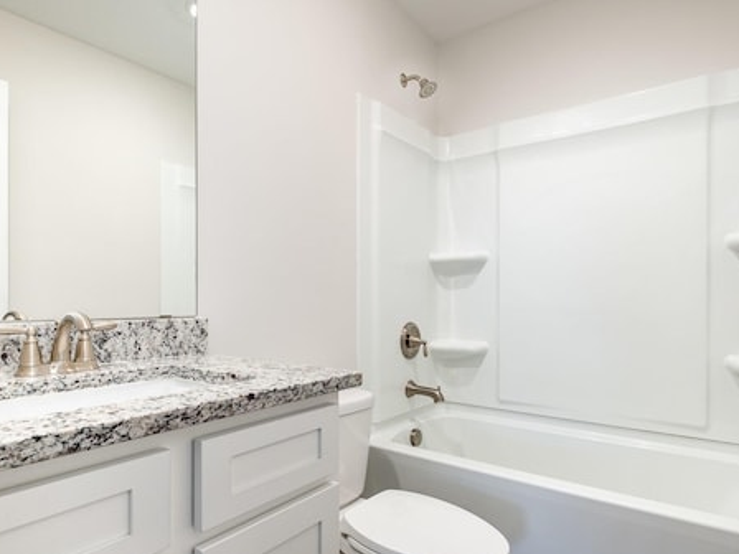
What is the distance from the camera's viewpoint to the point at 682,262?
6.60ft

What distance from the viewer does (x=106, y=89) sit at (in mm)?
1159

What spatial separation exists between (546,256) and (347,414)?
1295mm

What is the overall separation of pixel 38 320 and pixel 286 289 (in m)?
0.79

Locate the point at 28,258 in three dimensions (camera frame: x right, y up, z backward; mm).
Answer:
(-762, 42, -981)

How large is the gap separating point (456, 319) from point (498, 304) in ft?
0.79

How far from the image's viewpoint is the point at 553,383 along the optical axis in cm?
224

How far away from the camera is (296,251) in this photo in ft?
5.52

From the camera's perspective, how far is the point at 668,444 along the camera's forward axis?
6.52ft

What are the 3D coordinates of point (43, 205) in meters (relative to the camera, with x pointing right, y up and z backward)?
(-0.75, 0.16, -1.01)

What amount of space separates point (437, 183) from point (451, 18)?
2.68 feet

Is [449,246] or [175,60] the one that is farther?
[449,246]

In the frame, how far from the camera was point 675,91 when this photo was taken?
6.69ft

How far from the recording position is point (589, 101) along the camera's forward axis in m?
2.27

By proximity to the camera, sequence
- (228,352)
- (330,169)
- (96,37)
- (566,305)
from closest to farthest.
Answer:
(96,37), (228,352), (330,169), (566,305)

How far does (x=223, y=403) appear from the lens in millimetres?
714

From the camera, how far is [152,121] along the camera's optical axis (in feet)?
4.08

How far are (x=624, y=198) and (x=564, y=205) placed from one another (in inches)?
9.2

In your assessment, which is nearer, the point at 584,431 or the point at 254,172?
the point at 254,172

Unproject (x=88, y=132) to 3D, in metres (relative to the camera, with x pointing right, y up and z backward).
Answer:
(-0.70, 0.35, -1.11)

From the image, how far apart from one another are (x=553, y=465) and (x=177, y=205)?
1.94 m

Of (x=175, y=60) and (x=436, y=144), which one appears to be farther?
(x=436, y=144)

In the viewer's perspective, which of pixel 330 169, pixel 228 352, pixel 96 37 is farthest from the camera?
pixel 330 169
